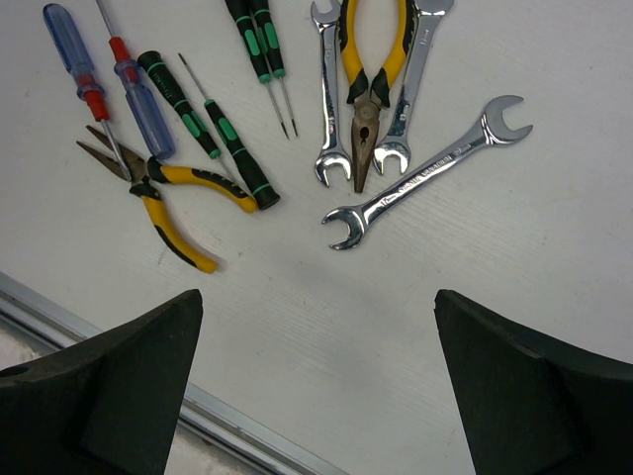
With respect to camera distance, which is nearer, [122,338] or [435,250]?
[122,338]

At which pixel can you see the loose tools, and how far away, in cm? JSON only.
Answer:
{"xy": [277, 65], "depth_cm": 30.1}

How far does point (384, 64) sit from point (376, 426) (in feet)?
0.920

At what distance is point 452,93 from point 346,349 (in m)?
0.216

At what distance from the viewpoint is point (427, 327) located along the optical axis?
303 mm

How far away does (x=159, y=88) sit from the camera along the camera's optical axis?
0.998ft

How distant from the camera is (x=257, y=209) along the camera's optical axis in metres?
0.311

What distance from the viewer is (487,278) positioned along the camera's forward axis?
29.9 centimetres

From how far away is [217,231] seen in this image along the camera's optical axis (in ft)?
1.030

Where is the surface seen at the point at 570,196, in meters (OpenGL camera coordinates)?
(0.190, 0.033, -0.294)

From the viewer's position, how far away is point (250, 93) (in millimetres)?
311

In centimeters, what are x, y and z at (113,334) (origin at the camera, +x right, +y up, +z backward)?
(-5.4, -2.5, -10.0)

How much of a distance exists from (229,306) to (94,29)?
0.840 ft

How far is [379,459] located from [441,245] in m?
0.177

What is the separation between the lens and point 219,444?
0.315 m

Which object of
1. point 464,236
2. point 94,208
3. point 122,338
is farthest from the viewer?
point 94,208

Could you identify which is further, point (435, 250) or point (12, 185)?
point (12, 185)

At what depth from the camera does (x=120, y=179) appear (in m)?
0.319
